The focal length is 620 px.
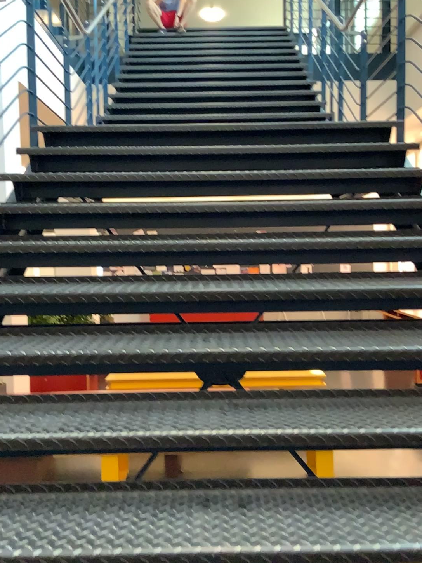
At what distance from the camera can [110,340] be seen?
202 cm

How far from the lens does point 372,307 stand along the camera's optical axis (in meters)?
2.21

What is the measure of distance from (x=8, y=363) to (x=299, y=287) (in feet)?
3.41

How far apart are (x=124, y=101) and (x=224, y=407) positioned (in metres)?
2.76

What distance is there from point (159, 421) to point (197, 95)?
115 inches

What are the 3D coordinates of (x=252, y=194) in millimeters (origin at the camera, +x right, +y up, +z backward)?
(212, 437, -3121)

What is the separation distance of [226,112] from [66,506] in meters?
2.97

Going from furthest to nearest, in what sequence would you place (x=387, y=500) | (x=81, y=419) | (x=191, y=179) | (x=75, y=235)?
(x=191, y=179) → (x=75, y=235) → (x=81, y=419) → (x=387, y=500)

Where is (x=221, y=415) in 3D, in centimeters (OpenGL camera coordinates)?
(3, -38, -177)

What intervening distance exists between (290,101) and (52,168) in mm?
1718

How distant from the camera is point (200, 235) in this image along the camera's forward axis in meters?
2.63

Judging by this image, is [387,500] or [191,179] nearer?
[387,500]

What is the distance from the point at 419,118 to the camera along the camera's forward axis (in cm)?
334

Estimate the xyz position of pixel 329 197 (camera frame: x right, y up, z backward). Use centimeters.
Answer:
(58, 42, -307)

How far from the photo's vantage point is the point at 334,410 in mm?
1759

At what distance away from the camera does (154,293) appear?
225 cm

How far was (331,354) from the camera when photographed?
1928 millimetres

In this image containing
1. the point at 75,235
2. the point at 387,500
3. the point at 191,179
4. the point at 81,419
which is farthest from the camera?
the point at 191,179

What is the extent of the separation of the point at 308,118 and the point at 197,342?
2.34m

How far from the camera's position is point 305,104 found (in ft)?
13.3

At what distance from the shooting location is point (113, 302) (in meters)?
2.20
